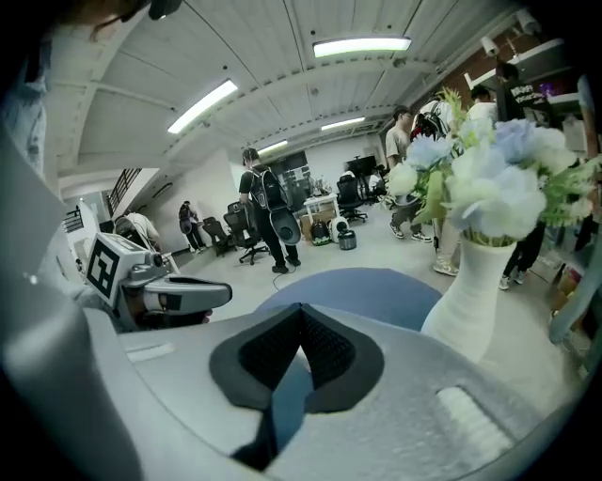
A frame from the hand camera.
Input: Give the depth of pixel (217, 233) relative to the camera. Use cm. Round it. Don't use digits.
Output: Three hundred thirty-three centimetres
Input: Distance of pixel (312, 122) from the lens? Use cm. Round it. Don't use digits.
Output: Three hundred thirty-seven centimetres
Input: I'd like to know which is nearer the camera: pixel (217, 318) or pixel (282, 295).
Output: Pixel (282, 295)
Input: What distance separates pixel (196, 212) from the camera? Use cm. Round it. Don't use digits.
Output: Three hundred fifty-six centimetres
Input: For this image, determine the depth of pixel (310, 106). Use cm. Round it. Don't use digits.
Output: Two hundred fifty-eight centimetres
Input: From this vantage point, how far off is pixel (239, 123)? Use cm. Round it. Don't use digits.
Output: Two hundred forty-nine centimetres
